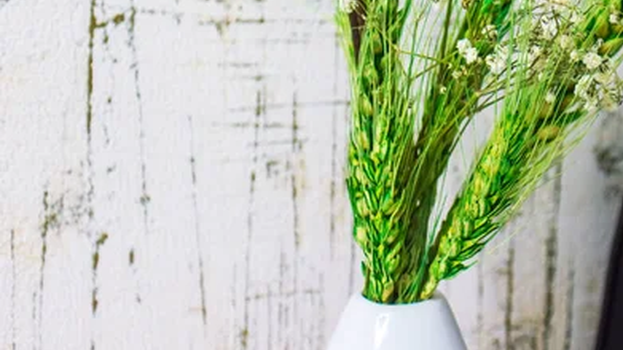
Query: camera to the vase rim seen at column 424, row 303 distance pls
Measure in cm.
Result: That's 63.3 cm.
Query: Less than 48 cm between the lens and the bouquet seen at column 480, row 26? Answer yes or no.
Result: No
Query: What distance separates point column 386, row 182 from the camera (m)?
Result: Around 0.620 m.
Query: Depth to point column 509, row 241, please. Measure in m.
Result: 0.782 m, roughly.
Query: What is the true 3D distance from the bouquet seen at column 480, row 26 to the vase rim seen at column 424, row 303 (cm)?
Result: Estimated: 11.1 cm.
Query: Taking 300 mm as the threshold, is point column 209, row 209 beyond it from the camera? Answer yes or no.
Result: Yes
